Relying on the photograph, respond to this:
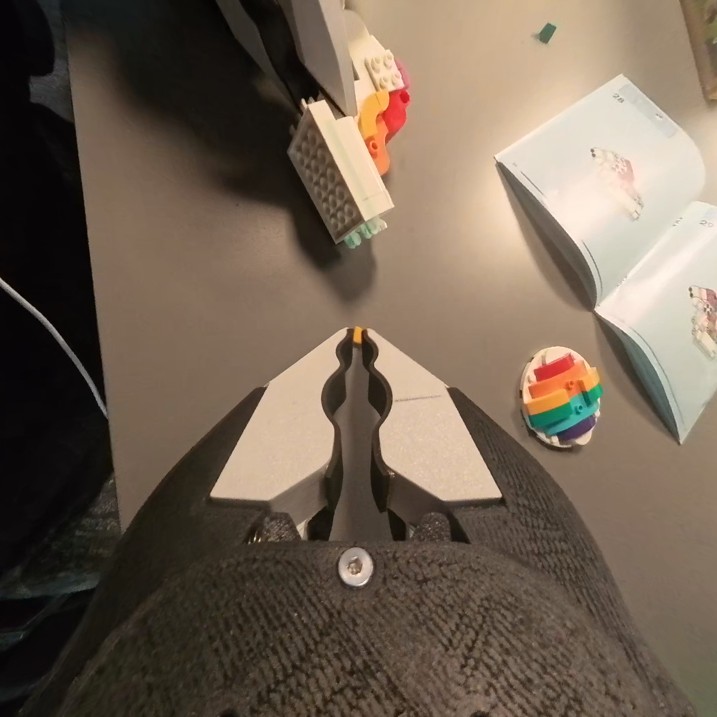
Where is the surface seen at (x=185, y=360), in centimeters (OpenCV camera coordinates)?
(-7.8, 0.1, 13.7)

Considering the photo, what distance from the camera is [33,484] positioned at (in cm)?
18.0

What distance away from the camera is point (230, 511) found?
63 millimetres

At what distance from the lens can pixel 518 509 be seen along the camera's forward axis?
62mm

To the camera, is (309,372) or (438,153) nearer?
(309,372)

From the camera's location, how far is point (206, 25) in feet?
0.50

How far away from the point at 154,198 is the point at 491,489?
0.18 meters

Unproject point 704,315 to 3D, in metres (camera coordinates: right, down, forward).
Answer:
(0.266, -0.033, 0.232)

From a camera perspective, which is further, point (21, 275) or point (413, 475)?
point (21, 275)

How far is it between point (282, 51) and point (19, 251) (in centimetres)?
14.8

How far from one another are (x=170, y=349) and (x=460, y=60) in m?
0.26

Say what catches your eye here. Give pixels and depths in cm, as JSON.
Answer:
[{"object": "grey counter", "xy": [446, 271], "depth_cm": 18.1}, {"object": "rainbow disc assembly", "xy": [560, 396], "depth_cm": 18.0}, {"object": "white model", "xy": [341, 170], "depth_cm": 12.6}, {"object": "open instruction booklet", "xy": [620, 217], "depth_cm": 21.3}]

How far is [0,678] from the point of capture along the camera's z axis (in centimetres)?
21.7

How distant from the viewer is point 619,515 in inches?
7.93

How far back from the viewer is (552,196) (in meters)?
0.20

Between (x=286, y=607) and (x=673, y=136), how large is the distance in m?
0.39

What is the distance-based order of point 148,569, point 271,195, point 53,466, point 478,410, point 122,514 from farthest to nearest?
point 53,466
point 271,195
point 122,514
point 478,410
point 148,569

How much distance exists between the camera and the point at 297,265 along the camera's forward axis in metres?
0.16
